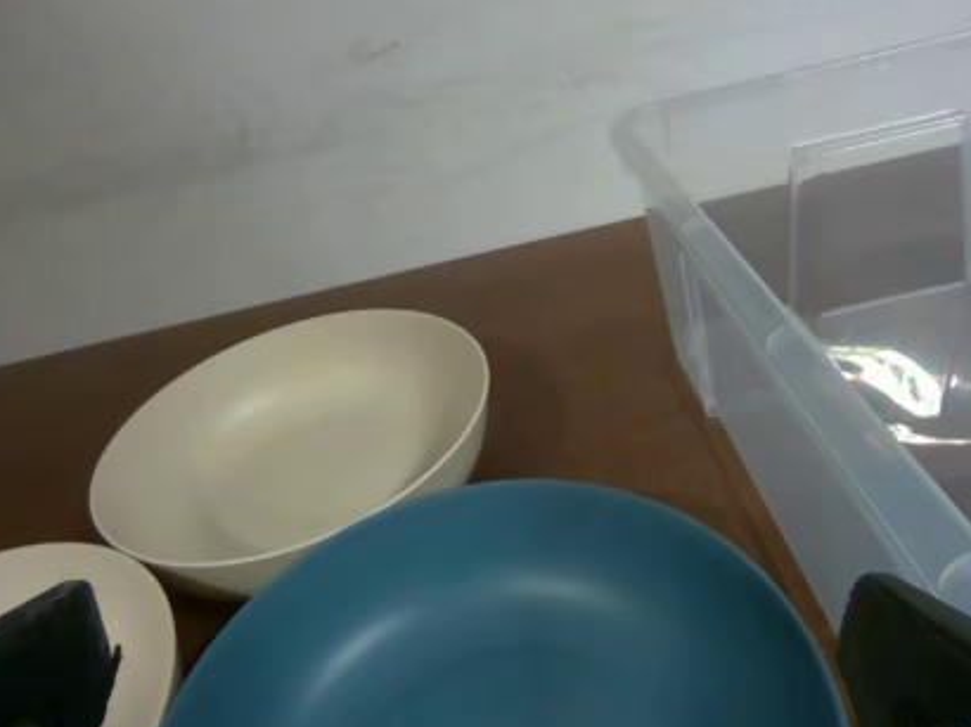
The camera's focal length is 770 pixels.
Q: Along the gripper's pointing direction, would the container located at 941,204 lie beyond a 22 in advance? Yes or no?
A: no
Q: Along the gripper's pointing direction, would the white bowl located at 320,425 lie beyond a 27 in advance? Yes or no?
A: no
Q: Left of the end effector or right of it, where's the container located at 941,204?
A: right
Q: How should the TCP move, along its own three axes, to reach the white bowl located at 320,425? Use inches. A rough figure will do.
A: left by 4 in, down by 7 in, forward by 12 in
